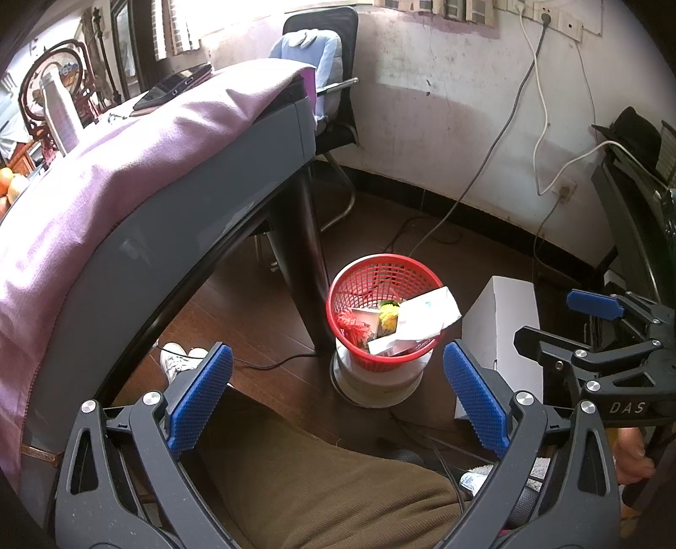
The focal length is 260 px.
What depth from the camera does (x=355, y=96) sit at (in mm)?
798

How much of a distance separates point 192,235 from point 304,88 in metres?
0.168

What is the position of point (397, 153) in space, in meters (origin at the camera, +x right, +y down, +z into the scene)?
(0.223, -0.448, 0.904)

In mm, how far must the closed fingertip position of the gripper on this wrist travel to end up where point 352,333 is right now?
285

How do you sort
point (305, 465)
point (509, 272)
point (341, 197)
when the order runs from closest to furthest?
1. point (305, 465)
2. point (509, 272)
3. point (341, 197)

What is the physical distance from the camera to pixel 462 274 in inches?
34.59

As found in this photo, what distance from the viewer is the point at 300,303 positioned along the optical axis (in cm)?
50.4

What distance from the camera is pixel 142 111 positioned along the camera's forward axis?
0.190 m

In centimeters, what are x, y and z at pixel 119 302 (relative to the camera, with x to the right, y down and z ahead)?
(-15.1, 2.1, 13.1)

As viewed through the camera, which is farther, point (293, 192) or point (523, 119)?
point (523, 119)

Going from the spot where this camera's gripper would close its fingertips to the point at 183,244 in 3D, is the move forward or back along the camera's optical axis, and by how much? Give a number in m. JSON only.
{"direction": "forward", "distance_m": 0.040}

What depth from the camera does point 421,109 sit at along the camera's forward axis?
0.718 metres

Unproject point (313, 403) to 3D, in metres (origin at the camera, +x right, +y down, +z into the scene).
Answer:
(-0.074, 0.377, 0.677)

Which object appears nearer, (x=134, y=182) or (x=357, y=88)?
(x=134, y=182)

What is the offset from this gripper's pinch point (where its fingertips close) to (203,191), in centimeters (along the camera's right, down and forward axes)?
(-9.8, -9.3, 3.5)

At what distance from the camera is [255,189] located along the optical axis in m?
0.216

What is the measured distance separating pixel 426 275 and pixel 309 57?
0.718 metres

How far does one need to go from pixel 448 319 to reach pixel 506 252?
787 mm

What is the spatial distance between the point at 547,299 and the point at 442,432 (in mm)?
652

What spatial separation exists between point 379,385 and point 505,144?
800mm

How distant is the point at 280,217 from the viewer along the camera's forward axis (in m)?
0.315

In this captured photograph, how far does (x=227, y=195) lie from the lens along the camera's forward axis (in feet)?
0.619

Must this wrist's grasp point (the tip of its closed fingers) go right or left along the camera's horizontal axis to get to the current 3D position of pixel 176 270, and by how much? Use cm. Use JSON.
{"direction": "left", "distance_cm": 12.5}

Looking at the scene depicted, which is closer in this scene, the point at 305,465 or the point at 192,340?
the point at 305,465

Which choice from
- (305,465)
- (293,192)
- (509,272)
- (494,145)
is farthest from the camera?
(509,272)

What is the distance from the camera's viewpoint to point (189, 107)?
0.129 meters

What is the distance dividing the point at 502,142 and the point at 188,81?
85.7 cm
